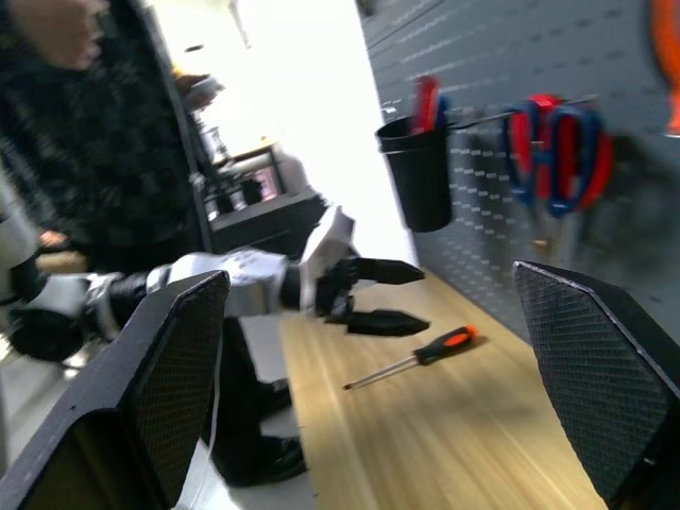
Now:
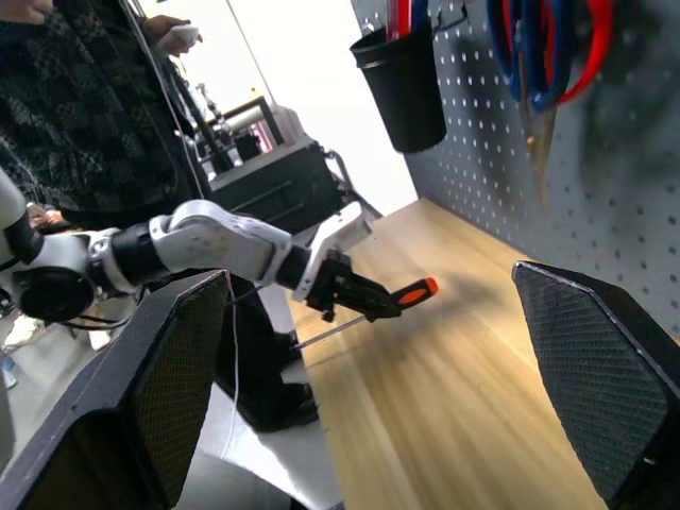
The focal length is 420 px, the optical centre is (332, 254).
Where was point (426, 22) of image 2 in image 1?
[444, 120]
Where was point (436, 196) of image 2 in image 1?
[437, 268]
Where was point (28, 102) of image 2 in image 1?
[56, 138]
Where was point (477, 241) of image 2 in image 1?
[474, 318]
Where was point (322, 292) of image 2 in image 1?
moved
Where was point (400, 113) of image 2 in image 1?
[414, 195]
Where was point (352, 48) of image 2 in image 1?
[376, 134]
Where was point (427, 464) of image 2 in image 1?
out of view
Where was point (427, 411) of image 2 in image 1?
[419, 487]
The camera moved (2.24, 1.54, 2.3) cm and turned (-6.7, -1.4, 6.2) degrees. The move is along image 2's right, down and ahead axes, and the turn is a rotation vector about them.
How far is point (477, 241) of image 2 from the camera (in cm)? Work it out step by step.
Match in image 1: (474, 318)
Lens distortion: small
With the camera's turn undone = (474, 318) rotated by (6.7, 1.4, -6.2) degrees = (488, 253)
Parallax in y = 253 - 241 = 12 px
Pixels from centre = 253 - 254 = -1 px
Depth = (focal length * move down - pixels from centre * move ahead) / parallax = (420 * 1.54 - (-1) * 2.3) / 12 = (646.8 - (-2.3)) / 12 = 649.1 / 12 = 54.1 cm
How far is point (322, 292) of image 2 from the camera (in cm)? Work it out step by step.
Match in image 1: it moved, so can't triangulate
Depth: about 44.7 cm
